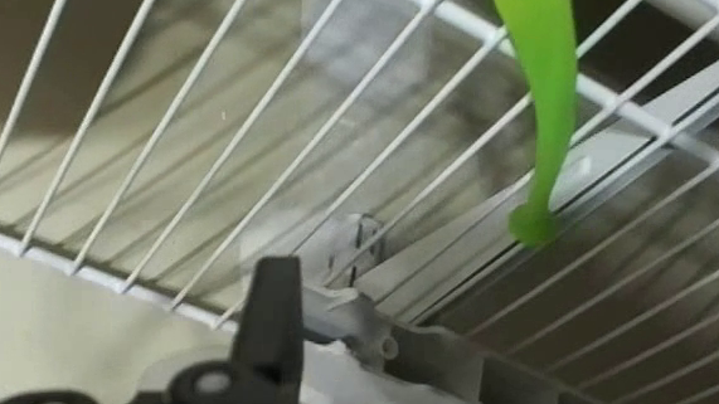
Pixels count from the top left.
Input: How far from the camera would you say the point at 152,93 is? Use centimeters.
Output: 57.0cm
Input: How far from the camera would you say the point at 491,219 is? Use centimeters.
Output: 38.1cm
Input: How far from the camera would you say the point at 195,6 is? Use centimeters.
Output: 61.7cm
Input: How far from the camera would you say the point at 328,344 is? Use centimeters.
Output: 41.6cm
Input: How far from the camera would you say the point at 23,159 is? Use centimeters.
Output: 50.4cm
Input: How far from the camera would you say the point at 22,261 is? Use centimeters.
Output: 46.5cm
